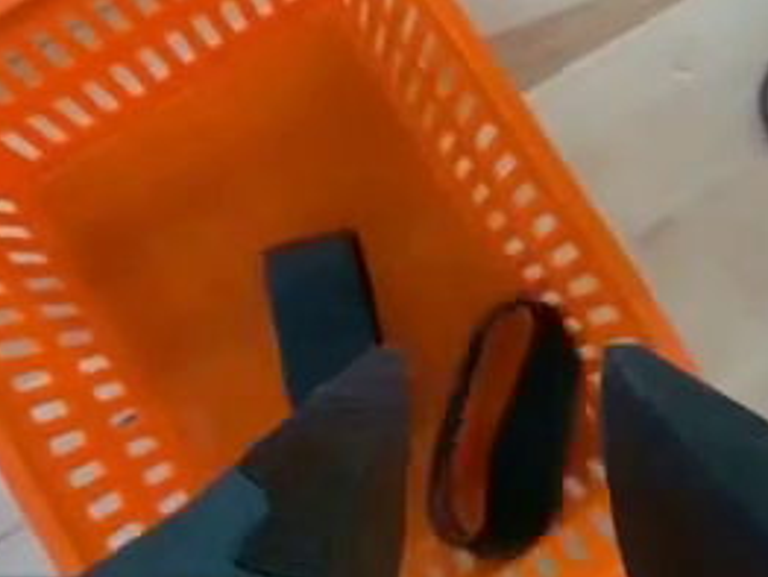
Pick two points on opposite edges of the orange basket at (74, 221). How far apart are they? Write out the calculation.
Actual span ≈ 11.2 cm
Edge pixels: (8, 484), (552, 149)
Apparent span = √((552 − 8)² + (484 − 149)²) = 639 px
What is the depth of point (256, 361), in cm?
22.0
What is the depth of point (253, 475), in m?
0.072
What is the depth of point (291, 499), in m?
0.068
